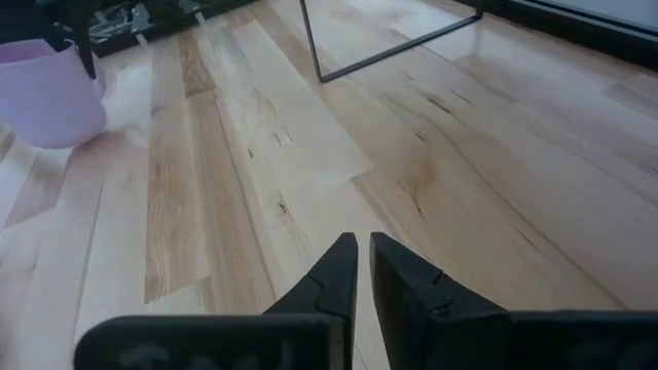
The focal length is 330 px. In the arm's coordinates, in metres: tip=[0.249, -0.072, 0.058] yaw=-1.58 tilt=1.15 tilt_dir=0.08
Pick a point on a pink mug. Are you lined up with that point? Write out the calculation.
Pink mug: at (51, 106)
Where the gripper would land, going straight down: (379, 335)
Offset right in the image ≈ -0.288 m
Offset up in the image ≈ 0.211 m
Image right, in the arm's axes = (cos(yaw), sin(yaw)) = (cos(-1.58), sin(-1.58)) = (-0.009, -1.000)
Image up, in the arm's axes = (-sin(yaw), cos(yaw)) = (1.000, -0.009)
Move = offset right · image right + offset up · image up = -0.288 · (-0.009, -1.000) + 0.211 · (1.000, -0.009) = (0.214, 0.286) m
Target = tip + move = (0.249, -0.072) + (0.214, 0.286) = (0.463, 0.214) m
Distance to move = √(0.214² + 0.286²) = 0.357 m
Lined up (within 0.02 m)? 0.357 ≥ 0.02, so no
